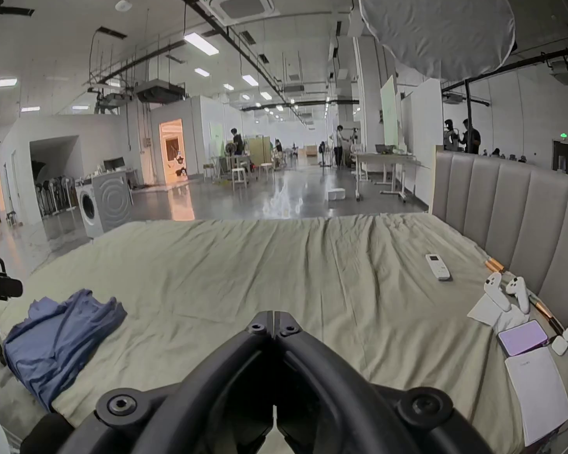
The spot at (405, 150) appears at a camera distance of 3199 millimeters.
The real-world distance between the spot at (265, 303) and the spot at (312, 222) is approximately 609 millimeters.
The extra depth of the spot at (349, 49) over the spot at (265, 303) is 4914 millimeters.
